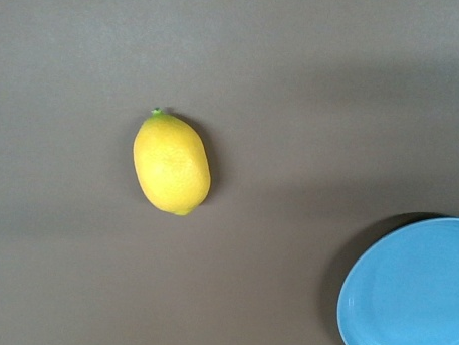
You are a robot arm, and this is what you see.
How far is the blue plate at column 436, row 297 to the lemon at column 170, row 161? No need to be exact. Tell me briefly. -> Close to 12 inches.
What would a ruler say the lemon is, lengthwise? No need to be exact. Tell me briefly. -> Probably 4 inches.
